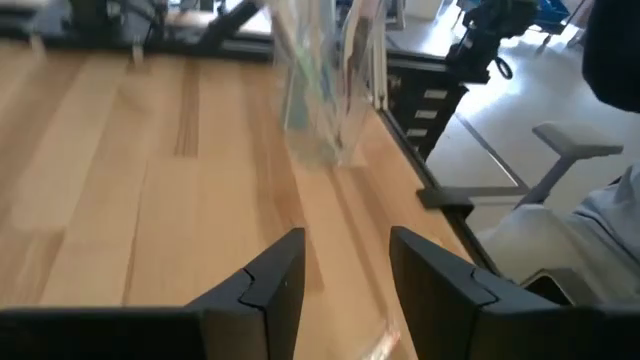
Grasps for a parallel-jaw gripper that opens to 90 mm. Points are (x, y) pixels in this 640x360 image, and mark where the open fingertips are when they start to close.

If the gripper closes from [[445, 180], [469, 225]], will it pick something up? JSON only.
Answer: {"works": true}

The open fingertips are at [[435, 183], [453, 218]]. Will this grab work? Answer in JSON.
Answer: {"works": true}

